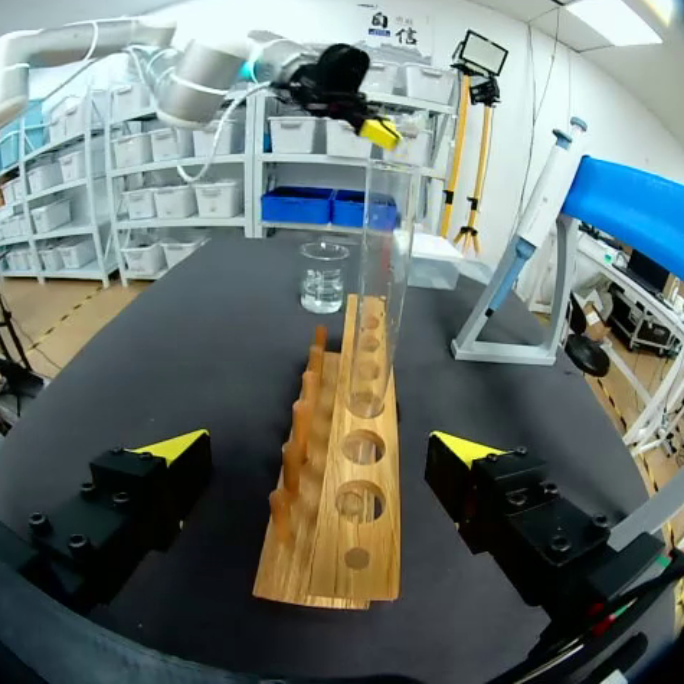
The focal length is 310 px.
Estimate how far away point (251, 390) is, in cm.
28.6
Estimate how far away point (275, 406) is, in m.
0.271
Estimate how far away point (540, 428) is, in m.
0.245
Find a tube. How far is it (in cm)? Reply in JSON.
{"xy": [390, 202], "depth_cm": 10.3}
